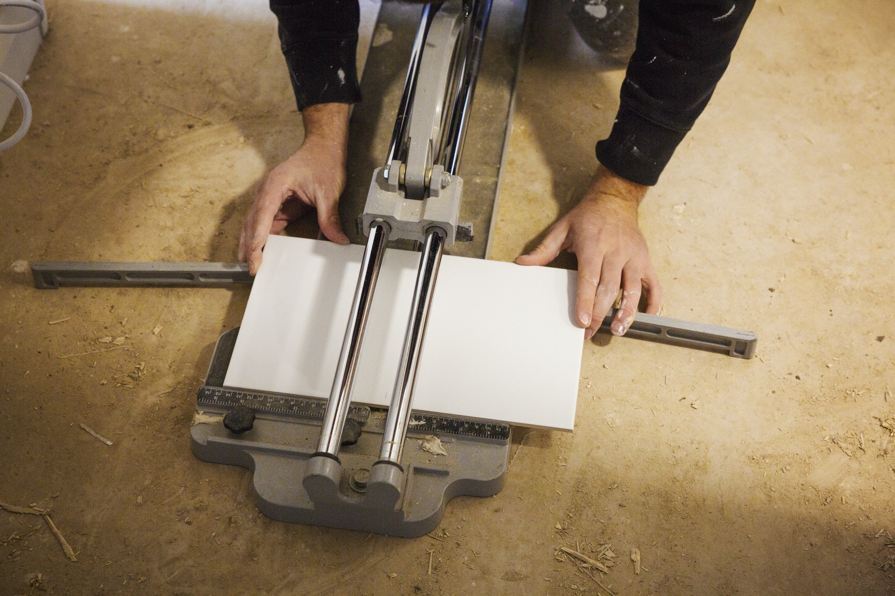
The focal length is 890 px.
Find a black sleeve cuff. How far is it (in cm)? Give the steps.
Location: (637, 148)
Opposite edges: (597, 148), (675, 148)
Span in the image = 675 - 597 = 78 px
True span ≈ 9.6 cm
Depth = focal length * true span / span in the image = 890 * 9.6 / 78 = 109.5 cm
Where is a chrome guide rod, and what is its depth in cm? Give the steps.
Location: (411, 347)
Opposite edges: (390, 462), (436, 227)
Span in the image = sqrt((436 - 390)^2 + (462 - 227)^2) = 239 px
True span ≈ 23.9 cm
Depth = focal length * true span / span in the image = 890 * 23.9 / 239 = 89.0 cm
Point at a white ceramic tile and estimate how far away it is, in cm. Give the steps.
Location: (463, 338)
Opposite edges: (246, 311), (579, 354)
Span in the image = sqrt((579 - 246)^2 + (354 - 311)^2) = 336 px
True span ≈ 38.9 cm
Depth = focal length * true span / span in the image = 890 * 38.9 / 336 = 103.0 cm
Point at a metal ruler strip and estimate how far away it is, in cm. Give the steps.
Location: (357, 412)
Opposite edges: (198, 395), (507, 433)
Span in the image = sqrt((507 - 198)^2 + (433 - 395)^2) = 311 px
True span ≈ 34.4 cm
Depth = focal length * true span / span in the image = 890 * 34.4 / 311 = 98.4 cm
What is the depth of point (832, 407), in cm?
106.4
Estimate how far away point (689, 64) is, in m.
1.011
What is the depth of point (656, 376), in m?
1.078
